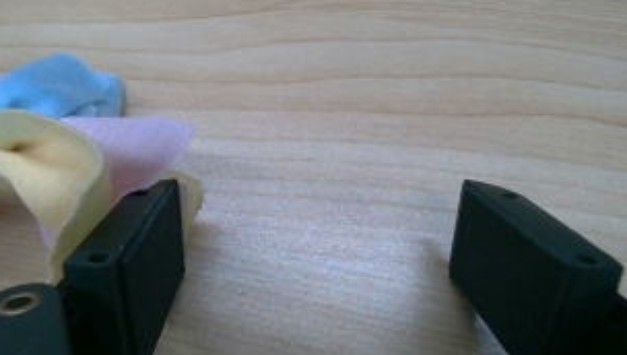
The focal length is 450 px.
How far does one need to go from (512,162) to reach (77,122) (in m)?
0.107

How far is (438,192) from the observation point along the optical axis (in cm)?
11.8

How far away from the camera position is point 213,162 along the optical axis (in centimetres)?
11.9

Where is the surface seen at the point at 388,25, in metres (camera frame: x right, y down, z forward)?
(0.024, -0.049, 0.151)

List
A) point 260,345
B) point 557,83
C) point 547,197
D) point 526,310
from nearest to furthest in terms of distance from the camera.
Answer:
point 526,310
point 260,345
point 547,197
point 557,83

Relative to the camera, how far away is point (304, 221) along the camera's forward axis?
11.2cm

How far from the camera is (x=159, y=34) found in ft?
0.470

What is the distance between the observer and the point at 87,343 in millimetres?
61

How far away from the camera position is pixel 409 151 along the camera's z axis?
124mm

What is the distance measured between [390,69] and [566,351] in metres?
0.094

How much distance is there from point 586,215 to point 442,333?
50mm

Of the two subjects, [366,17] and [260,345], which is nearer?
[260,345]

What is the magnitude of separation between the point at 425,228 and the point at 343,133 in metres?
0.034

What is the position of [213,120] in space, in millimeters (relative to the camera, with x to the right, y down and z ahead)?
(-28, -16, 126)

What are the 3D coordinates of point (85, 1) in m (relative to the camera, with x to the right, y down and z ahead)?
(-0.078, -0.060, 0.149)

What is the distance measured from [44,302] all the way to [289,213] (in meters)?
0.063

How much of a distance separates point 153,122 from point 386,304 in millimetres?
65

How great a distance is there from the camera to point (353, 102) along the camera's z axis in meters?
0.133

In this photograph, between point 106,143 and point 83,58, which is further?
point 83,58

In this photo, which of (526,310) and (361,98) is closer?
(526,310)

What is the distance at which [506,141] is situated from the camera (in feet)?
0.418

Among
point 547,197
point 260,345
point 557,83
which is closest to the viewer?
point 260,345

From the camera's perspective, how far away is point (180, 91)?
13.1 centimetres
